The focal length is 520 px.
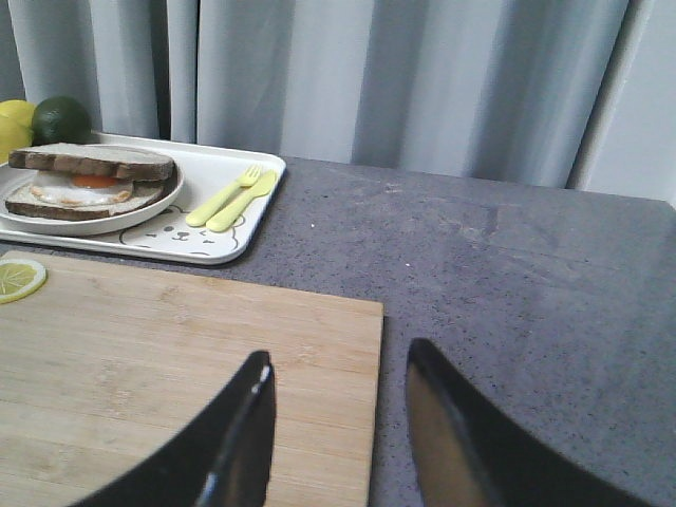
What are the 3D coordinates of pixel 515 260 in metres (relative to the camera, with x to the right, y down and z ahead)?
(0.189, 0.020, 0.543)

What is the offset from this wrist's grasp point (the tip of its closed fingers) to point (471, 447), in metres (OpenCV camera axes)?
(0.016, -0.003, -0.044)

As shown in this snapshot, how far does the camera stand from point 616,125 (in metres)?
0.66

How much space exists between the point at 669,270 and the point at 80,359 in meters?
0.56

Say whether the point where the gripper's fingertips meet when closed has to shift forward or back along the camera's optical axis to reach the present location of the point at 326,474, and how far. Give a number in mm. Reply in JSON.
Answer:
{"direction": "forward", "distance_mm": 172}

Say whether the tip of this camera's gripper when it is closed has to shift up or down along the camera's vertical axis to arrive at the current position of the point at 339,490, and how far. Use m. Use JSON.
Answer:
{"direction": "down", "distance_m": 0.102}

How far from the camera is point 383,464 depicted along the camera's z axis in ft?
1.03

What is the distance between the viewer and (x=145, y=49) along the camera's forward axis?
70.7 centimetres

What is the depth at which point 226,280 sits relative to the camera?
17.30 inches

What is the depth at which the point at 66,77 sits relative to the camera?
75.4cm

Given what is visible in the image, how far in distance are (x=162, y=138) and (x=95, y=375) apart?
50.4 cm

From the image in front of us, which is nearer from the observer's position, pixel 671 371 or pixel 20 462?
pixel 20 462

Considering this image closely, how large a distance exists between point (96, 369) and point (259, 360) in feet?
0.94

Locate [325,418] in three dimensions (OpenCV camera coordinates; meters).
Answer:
(-0.005, 0.110, 0.323)

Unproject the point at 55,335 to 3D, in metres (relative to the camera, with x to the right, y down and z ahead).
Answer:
(-0.197, 0.066, 0.369)

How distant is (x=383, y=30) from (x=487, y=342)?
0.43 meters

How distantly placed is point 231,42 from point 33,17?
0.27m

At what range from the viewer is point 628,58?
0.63 meters

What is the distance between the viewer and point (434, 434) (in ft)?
0.28

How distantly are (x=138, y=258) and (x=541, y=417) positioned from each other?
36.4 centimetres

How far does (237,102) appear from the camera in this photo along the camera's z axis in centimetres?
74.0

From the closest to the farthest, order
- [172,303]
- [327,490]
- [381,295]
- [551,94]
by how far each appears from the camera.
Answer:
[327,490] < [172,303] < [381,295] < [551,94]

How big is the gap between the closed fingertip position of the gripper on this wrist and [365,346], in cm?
27.1

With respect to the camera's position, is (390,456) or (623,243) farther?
(623,243)

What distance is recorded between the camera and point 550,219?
634mm

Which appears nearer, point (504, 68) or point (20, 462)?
point (20, 462)

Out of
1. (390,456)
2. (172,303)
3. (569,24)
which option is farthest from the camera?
(569,24)
